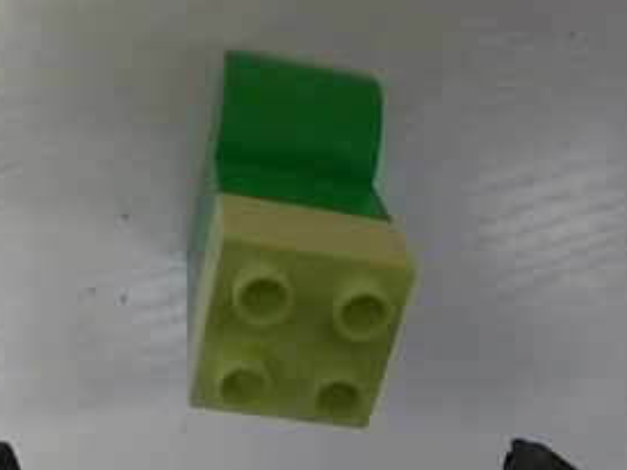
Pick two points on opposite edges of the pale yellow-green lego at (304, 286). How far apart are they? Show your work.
True span ≈ 3.4 cm
Edge pixels: (283, 415), (317, 211)
Apparent span = √((317 − 283)² + (415 − 211)²) = 207 px
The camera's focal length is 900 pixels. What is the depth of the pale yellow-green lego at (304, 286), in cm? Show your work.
Depth = focal length × true span / apparent span = 900 × 3.4 / 207 = 14.8 cm
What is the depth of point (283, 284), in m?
0.136
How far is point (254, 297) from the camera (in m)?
0.140
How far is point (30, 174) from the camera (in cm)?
18.6
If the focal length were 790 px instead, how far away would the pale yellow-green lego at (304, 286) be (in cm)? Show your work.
Depth = focal length × true span / apparent span = 790 × 3.4 / 207 = 13.0 cm
